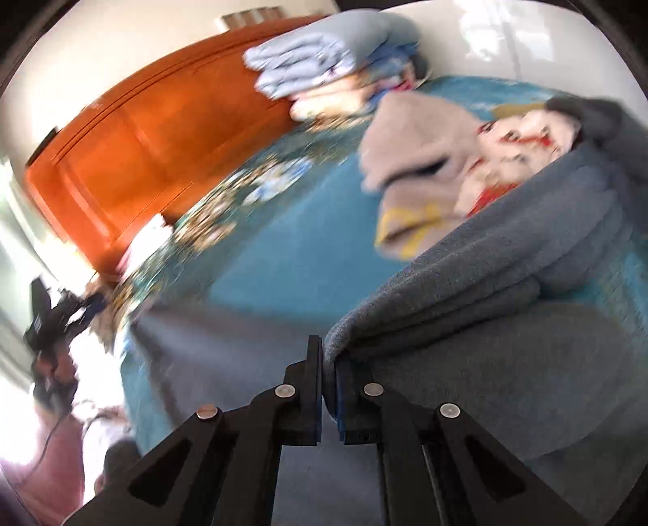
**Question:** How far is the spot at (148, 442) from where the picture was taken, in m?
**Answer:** Roughly 0.211 m.

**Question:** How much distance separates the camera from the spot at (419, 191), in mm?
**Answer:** Roughly 269 mm.

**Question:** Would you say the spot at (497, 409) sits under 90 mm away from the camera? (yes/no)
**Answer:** No.

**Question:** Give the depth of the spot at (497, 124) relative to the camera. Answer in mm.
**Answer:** Roughly 240 mm.

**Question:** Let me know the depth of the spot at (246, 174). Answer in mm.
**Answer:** Roughly 713 mm.

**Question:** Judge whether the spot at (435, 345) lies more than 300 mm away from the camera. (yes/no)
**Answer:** No.

